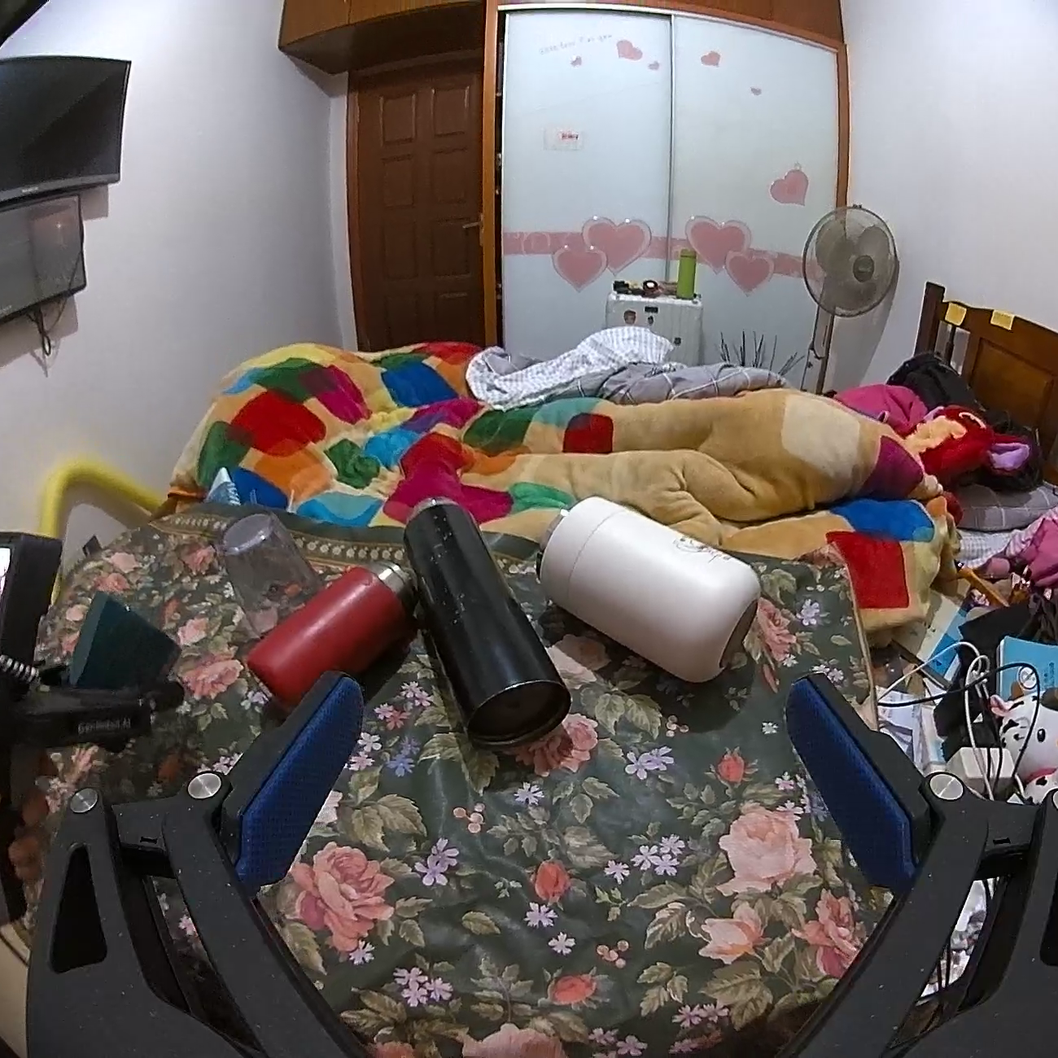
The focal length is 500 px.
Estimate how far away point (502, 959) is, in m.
0.174
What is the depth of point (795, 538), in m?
0.577
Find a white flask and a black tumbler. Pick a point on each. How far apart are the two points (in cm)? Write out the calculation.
White flask: at (656, 589), depth ≈ 28.8 cm
Black tumbler: at (511, 696), depth ≈ 24.8 cm
Offset across the image ≈ 9.5 cm
Depth offset = 28.8 - 24.8 = 4.0 cm
Total distance = sqrt(offset across the image^2 + depth offset^2) = sqrt(9.5^2 + 4.0^2) = 10.3 cm
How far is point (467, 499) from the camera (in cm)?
67.0
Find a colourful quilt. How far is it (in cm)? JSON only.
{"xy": [316, 431], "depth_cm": 74.3}
